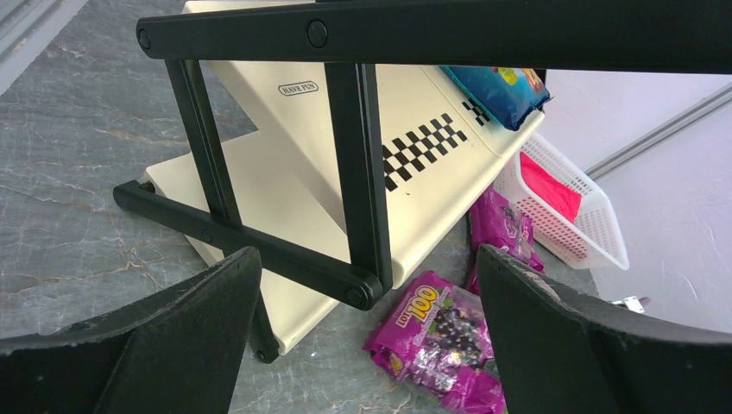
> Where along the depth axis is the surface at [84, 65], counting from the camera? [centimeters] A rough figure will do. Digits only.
45
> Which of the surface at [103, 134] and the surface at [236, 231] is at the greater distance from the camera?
surface at [103, 134]
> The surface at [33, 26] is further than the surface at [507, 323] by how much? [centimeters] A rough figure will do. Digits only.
32
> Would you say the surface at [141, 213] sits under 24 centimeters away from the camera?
No
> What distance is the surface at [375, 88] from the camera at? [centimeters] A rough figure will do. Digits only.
19
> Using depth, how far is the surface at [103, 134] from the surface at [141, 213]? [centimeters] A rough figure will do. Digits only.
13
